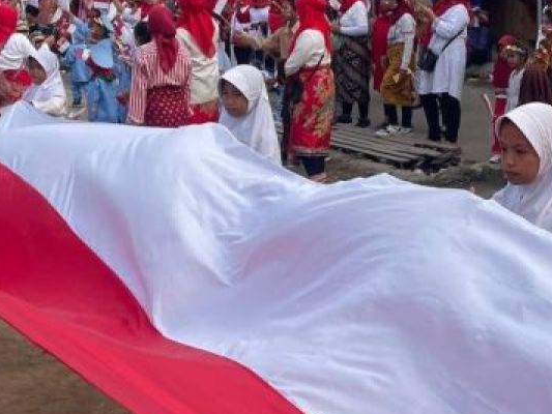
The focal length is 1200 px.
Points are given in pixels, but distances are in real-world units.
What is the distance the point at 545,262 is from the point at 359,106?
35.3 ft

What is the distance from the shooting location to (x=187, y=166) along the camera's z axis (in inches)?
189

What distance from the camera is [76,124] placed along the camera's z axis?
5706mm

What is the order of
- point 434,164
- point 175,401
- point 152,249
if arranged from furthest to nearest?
point 434,164, point 152,249, point 175,401

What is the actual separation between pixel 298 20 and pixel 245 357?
25.0 ft

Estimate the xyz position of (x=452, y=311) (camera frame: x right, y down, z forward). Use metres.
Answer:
(0.49, 0.29, 3.31)

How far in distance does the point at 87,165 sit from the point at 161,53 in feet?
11.8

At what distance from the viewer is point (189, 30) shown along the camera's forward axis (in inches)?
353

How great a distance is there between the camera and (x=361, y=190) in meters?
4.01

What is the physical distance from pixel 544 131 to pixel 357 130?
8.94m

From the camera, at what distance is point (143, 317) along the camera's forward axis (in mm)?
4309

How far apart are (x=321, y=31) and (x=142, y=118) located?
89.5 inches

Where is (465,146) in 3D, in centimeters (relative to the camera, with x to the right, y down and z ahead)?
(196, -63, 1232)

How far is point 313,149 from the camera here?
9.85m

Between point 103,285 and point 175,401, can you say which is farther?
point 103,285

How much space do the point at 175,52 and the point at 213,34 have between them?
0.58m

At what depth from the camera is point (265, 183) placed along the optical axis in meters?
4.70

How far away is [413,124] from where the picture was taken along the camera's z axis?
45.6 ft

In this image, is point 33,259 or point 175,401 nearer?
point 175,401

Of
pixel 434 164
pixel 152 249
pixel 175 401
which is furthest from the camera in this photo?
pixel 434 164

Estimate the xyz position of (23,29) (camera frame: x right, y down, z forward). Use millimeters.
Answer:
(-2953, -2090, 14274)

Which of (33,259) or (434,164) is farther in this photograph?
(434,164)

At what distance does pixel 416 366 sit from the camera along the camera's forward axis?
3.30 m
